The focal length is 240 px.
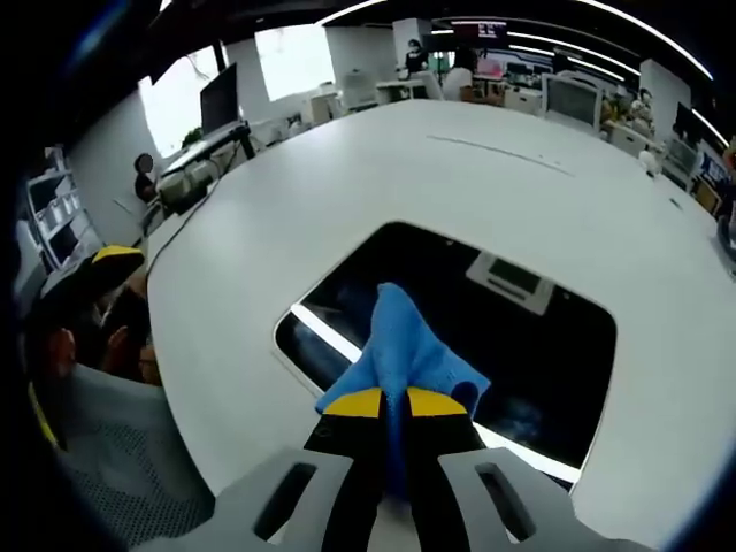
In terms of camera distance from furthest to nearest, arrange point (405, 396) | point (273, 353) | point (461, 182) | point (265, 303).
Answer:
point (461, 182)
point (265, 303)
point (273, 353)
point (405, 396)

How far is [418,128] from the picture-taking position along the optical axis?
0.494m

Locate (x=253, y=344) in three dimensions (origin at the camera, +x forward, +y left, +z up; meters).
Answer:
(0.166, 0.099, -0.049)

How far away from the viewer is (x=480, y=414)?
0.110 m

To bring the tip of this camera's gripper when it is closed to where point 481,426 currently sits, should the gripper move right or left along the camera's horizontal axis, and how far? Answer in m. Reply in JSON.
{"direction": "right", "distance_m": 0.042}

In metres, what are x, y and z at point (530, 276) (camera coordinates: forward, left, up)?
(0.164, -0.116, 0.004)

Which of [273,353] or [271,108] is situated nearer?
[273,353]

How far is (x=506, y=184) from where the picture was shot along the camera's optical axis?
27.0cm

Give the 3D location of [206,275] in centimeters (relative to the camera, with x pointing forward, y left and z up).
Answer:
(23.5, 20.8, 0.8)

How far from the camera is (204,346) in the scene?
16.9 cm

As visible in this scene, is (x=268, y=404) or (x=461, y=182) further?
(x=461, y=182)

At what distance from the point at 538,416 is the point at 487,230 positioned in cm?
16.9

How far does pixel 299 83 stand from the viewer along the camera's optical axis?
3.454 metres

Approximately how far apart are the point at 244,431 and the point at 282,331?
0.080 m

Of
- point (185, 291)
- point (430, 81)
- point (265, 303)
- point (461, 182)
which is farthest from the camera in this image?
point (430, 81)

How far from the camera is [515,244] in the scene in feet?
0.645

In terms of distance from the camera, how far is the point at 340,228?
245 millimetres

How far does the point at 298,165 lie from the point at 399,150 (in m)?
0.199

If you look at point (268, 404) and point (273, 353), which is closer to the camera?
point (268, 404)

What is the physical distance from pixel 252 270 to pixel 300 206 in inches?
4.56

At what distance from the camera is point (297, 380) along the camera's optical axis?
0.144 metres

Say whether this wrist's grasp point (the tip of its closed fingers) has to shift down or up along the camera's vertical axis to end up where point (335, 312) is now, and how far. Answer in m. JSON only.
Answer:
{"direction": "up", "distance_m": 0.033}

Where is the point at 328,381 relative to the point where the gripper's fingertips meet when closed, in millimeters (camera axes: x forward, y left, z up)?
(10, 44, -5)

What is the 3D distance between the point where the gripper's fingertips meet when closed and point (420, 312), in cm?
5.1

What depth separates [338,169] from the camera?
36.1 centimetres

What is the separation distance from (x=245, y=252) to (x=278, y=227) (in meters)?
0.051

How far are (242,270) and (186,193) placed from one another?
1.507 ft
